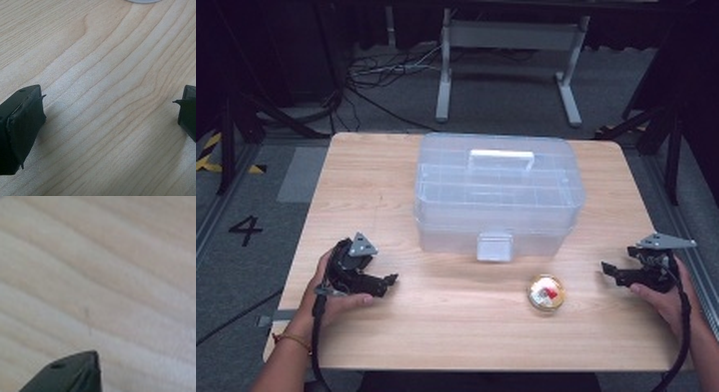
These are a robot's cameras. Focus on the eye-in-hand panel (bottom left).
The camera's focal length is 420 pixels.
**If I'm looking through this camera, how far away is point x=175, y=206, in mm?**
Estimated at 152 mm.

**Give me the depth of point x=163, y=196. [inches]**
It's 6.1 in away.

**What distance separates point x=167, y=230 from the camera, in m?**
It's about 0.146 m away.

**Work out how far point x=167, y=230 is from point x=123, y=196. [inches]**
Around 0.9 in, point to point.

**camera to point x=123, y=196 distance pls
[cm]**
I'd say 15.9 cm.

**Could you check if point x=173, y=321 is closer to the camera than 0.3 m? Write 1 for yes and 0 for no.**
1

